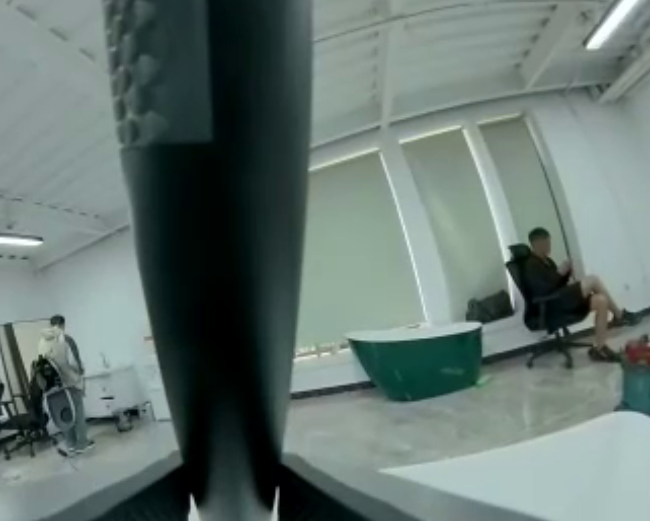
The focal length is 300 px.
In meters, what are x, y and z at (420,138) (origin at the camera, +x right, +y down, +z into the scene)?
(1.240, -1.528, 3.940)

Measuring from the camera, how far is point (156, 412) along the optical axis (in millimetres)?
3570

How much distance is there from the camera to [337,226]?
401.4 cm

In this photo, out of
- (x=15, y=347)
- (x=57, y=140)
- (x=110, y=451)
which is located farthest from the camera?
(x=15, y=347)

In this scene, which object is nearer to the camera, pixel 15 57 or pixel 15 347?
pixel 15 57

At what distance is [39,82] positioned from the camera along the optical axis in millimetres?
1419

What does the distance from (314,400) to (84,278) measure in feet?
13.664

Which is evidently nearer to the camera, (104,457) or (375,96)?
(104,457)

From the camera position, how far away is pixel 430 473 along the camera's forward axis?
32.08 inches

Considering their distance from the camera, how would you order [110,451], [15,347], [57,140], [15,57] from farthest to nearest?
[15,347] > [110,451] > [57,140] > [15,57]

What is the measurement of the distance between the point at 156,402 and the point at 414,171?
15.315 ft

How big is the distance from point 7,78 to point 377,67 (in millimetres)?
3179

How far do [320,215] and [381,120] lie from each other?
1.369 m

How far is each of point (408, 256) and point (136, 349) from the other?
13.160 ft

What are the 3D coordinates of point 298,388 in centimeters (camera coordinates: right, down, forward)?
(-28.7, 165.1, 377.9)

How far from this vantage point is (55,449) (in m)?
2.247

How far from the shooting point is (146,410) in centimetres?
366.3

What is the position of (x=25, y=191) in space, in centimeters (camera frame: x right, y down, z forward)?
(-321.2, -91.6, 232.9)

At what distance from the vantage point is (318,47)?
2.495 m

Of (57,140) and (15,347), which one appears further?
(15,347)

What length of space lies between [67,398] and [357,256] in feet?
12.665

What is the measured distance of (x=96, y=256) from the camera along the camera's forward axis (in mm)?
3999

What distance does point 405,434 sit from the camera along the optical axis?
225.5 cm
